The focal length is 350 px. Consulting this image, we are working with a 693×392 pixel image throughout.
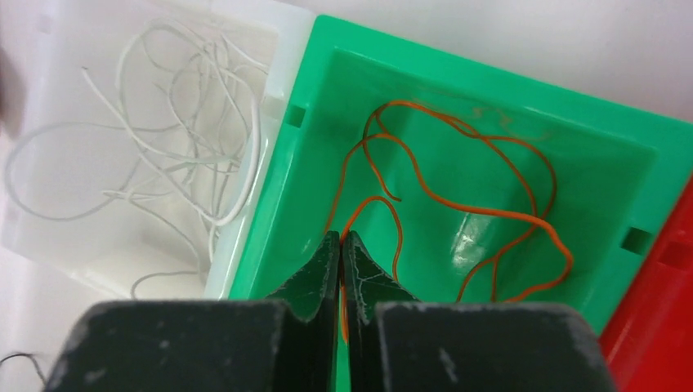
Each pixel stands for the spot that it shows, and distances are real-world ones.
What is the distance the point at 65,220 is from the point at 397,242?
0.17 metres

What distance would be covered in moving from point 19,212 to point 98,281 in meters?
0.06

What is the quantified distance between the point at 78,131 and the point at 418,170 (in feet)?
0.55

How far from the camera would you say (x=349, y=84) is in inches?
5.21

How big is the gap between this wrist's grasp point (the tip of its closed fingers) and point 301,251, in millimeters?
25

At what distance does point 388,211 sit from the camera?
196mm

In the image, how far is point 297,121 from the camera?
0.12m

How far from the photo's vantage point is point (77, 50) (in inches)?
6.12

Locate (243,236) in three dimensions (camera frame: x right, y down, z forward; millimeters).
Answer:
(-38, 15, 132)

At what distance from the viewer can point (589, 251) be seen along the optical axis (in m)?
0.11

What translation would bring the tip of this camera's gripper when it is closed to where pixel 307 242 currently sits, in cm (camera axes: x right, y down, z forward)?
(-1.6, 0.5, 2.0)

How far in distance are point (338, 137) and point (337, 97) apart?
1.05 inches

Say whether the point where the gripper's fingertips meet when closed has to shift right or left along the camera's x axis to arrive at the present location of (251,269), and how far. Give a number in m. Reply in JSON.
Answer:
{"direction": "left", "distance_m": 0.034}

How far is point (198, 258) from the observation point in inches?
9.00

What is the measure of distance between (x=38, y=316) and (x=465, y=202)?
33.4 cm

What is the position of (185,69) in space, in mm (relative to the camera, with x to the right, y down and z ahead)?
(-95, -77, 210)

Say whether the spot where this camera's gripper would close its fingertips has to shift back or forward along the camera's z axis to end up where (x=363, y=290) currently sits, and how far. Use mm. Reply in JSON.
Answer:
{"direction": "back", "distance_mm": 66}

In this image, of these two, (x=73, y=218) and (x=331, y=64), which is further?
(x=73, y=218)

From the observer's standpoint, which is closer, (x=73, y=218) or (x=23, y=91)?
(x=73, y=218)

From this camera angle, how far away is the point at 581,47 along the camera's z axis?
16.5 cm

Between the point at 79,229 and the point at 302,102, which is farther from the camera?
the point at 79,229

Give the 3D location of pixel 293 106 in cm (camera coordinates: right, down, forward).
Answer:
(-1.8, -3.1, 12.3)

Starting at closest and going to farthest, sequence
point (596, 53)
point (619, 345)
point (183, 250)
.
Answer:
point (619, 345) < point (596, 53) < point (183, 250)

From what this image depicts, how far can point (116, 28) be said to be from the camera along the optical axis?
0.16m

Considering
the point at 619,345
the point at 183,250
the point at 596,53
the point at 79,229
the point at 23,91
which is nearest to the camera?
the point at 619,345

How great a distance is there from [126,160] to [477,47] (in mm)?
194

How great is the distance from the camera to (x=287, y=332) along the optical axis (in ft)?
0.12
